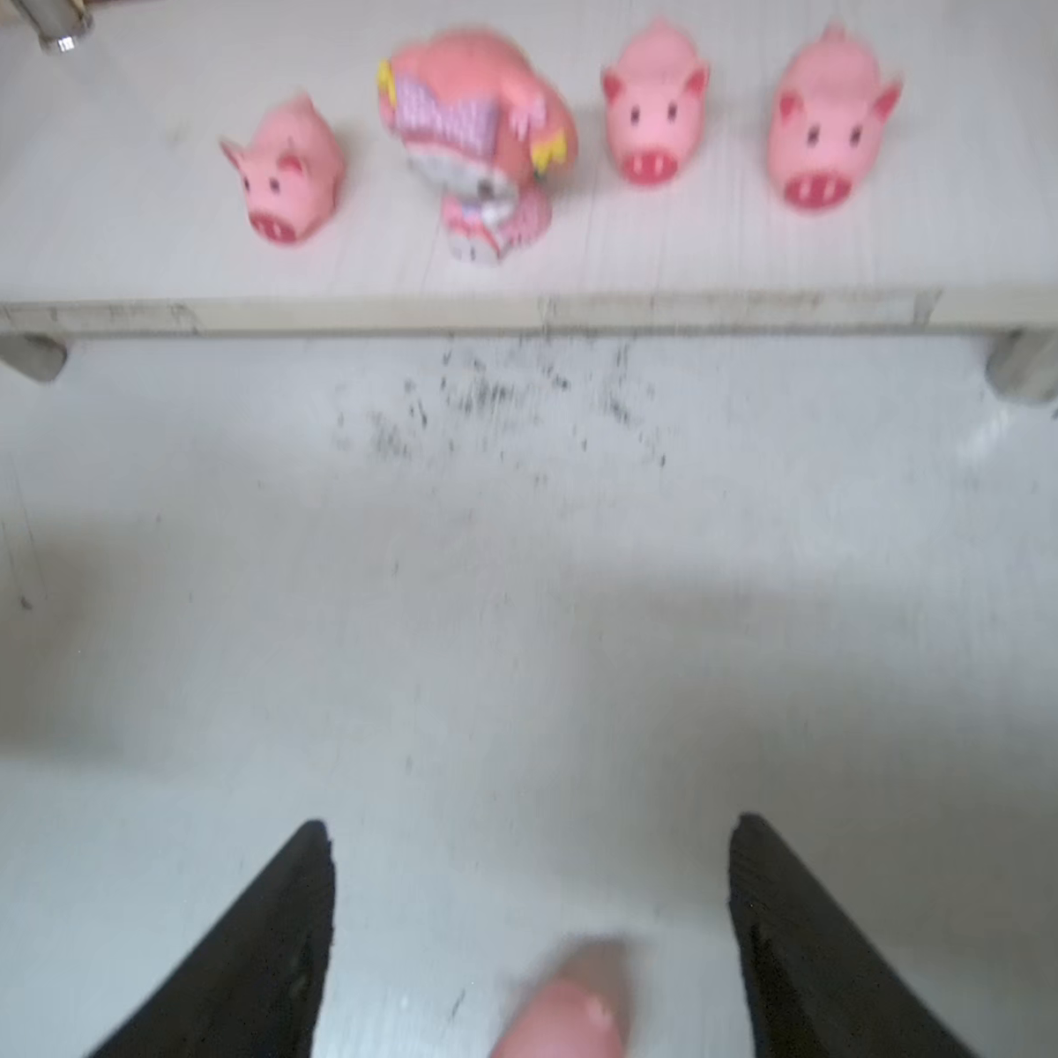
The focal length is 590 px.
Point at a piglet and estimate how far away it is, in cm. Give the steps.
Location: (289, 163)
Opposite edges: (246, 198), (338, 145)
Size in pixels = sqrt((338 - 246)**2 + (198 - 145)**2) = 106 px
Real size ~ 4.0 cm
Depth = focal length * real size / size in pixels = 590 * 4.0 / 106 = 22.3 cm
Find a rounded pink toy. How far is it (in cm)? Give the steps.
Location: (836, 104)
Opposite edges: (775, 99), (881, 140)
Size in pixels = sqrt((881 - 775)**2 + (140 - 99)**2) = 114 px
Real size ~ 3.5 cm
Depth = focal length * real size / size in pixels = 590 * 3.5 / 114 = 18.1 cm
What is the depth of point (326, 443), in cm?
28.3
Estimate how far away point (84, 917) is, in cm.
21.6
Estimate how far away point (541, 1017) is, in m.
0.164
